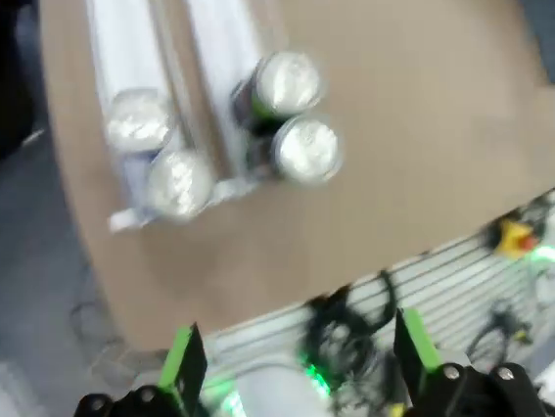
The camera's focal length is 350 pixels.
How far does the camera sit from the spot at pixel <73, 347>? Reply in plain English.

I'd say 1193 mm.

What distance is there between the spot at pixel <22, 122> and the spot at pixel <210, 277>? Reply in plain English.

Approximately 719 mm.

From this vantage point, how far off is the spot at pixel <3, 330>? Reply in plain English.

It's about 1097 mm away.

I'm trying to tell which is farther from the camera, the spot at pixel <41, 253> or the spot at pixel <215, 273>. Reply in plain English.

That would be the spot at pixel <41, 253>.

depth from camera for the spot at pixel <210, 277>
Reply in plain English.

Roughly 402 mm from the viewpoint.

